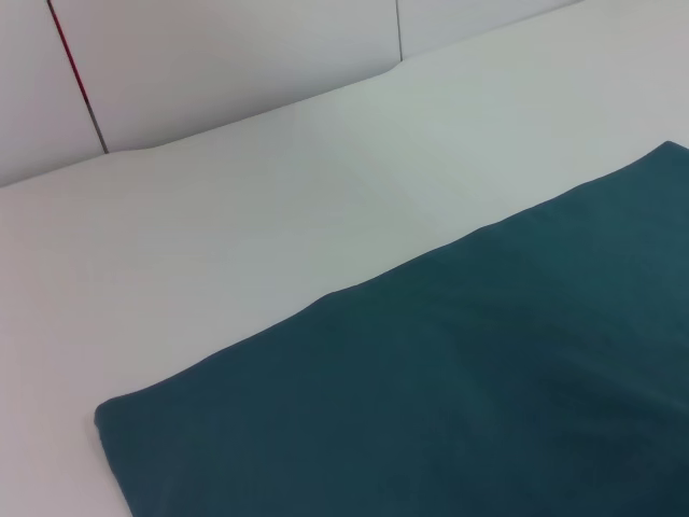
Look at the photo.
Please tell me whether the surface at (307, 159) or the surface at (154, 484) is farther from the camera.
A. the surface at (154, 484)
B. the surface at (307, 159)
B
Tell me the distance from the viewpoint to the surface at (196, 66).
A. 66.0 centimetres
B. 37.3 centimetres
A
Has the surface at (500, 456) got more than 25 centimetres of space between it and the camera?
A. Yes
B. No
A
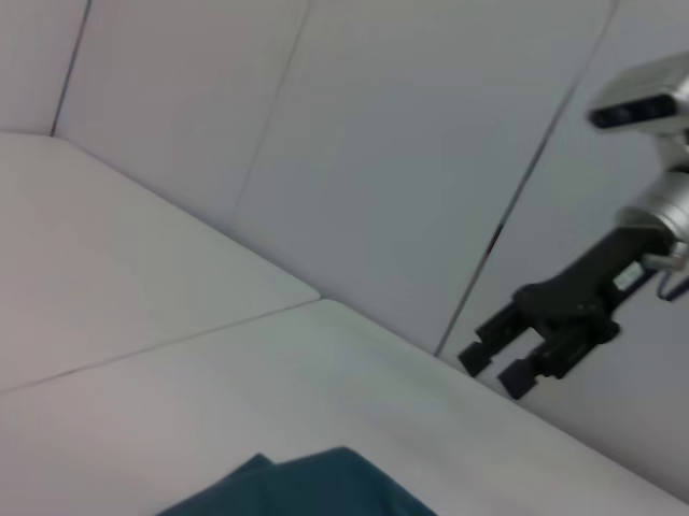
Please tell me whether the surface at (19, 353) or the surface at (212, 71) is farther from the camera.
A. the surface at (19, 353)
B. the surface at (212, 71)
B
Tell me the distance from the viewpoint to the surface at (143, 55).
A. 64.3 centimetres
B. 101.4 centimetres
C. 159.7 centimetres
B
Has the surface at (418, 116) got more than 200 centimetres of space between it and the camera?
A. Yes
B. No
B
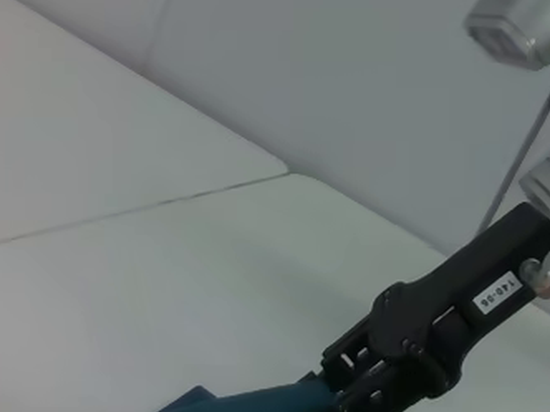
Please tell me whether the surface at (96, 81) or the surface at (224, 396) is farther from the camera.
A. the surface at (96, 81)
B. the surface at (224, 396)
A
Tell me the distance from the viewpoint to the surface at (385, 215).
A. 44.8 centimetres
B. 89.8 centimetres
B
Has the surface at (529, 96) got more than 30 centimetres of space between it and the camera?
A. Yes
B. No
A
